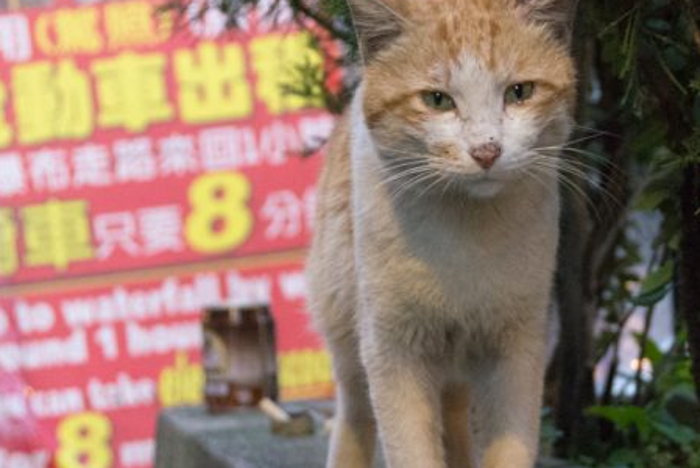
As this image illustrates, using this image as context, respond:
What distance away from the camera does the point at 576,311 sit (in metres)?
3.53

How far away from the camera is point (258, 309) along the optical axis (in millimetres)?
4211

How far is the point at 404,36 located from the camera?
243 centimetres

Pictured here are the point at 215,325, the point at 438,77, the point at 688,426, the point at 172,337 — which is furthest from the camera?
the point at 172,337

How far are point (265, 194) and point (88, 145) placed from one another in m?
0.57

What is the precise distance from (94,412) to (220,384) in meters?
0.97

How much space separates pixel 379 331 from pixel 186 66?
2566 mm

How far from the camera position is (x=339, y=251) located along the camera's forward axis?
2.94 metres

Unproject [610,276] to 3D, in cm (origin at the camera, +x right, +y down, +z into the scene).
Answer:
(63, 10, 374)

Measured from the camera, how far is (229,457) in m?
3.43

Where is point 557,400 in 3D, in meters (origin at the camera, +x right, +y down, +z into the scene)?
(0.49, 0.39, 3.62)

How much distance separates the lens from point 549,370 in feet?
12.5

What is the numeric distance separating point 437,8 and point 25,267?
273 centimetres

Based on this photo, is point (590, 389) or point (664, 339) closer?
point (590, 389)

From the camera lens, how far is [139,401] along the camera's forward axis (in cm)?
497

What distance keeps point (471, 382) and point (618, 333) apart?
107 cm

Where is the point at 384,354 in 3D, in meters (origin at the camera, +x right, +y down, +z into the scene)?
(0.06, 0.20, 2.55)

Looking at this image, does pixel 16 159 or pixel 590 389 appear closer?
pixel 590 389

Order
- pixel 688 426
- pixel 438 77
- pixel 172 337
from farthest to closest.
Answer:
1. pixel 172 337
2. pixel 688 426
3. pixel 438 77

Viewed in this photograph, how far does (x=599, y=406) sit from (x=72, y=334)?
6.78 ft

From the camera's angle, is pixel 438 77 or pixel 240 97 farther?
pixel 240 97

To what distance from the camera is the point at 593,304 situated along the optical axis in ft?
12.0

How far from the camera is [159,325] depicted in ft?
16.3
